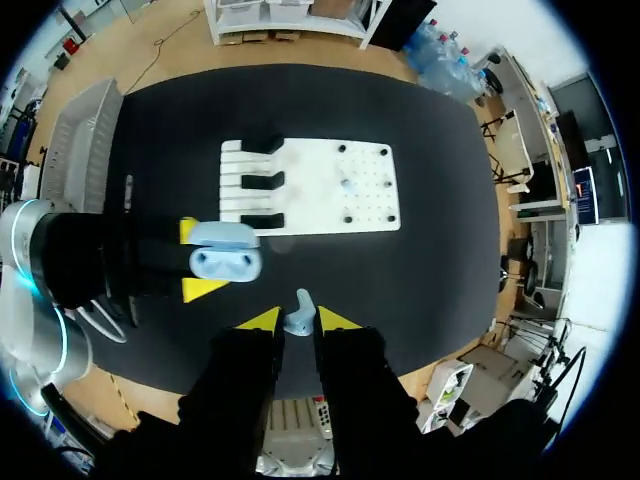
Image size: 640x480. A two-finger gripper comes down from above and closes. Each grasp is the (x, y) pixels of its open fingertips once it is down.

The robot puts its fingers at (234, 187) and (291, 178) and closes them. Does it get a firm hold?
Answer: Yes

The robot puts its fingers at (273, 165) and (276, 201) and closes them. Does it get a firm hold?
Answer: Yes

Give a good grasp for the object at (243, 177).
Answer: [[262, 171], [263, 197]]

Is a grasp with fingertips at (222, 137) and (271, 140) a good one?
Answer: No

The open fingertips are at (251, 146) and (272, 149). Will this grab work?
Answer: No

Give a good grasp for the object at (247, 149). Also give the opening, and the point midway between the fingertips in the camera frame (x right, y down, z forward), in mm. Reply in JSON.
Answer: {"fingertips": [[261, 135], [262, 160]], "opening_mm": 44, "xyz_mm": [-71, -133, 305]}

